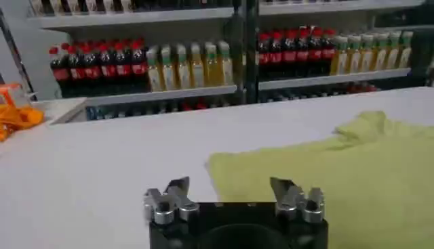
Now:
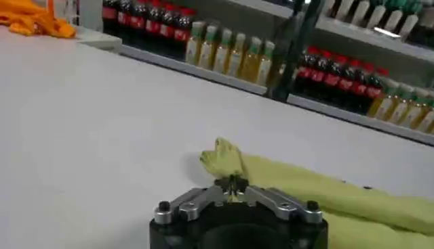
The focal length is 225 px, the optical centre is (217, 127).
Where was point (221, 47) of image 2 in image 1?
[181, 65]
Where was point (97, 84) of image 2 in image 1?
[100, 167]
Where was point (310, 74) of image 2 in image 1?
[270, 58]
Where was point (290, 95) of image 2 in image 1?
[259, 83]
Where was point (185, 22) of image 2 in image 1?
[139, 55]
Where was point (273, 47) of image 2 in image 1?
[228, 46]
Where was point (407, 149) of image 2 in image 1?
[375, 103]
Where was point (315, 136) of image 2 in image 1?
[300, 128]
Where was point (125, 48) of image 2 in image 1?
[91, 100]
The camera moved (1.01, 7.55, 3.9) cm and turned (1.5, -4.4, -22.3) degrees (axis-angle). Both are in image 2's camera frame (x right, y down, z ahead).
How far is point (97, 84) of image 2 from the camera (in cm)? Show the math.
Match in image 1: (100, 167)
Lens distortion: small
Corrected for the turn = (100, 167) rotated by (-1.5, 4.4, 22.3) degrees = (113, 129)
Parallax in y = 129 − 84 = 45 px
Pixels from centre = 129 − 127 = 2 px
Depth = (focal length × move down − pixels from centre × move ahead) ÷ parallax = (225 × 7.55 − 2 × 3.9) ÷ 45 = (1698.75 − 7.8) ÷ 45 = 1690.95 ÷ 45 = 37.6 cm
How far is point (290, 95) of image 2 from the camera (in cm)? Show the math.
Match in image 1: (259, 83)
Lens distortion: small
Corrected for the turn = (259, 83) rotated by (-1.5, 4.4, 22.3) degrees = (289, 111)
Parallax in y = 111 − 95 = 16 px
Pixels from centre = 111 − 127 = -16 px
Depth = (focal length × move down − pixels from centre × move ahead) ÷ parallax = (225 × 7.55 − (-16) × 3.9) ÷ 16 = (1698.75 − (-62.4)) ÷ 16 = 1761.15 ÷ 16 = 110.1 cm
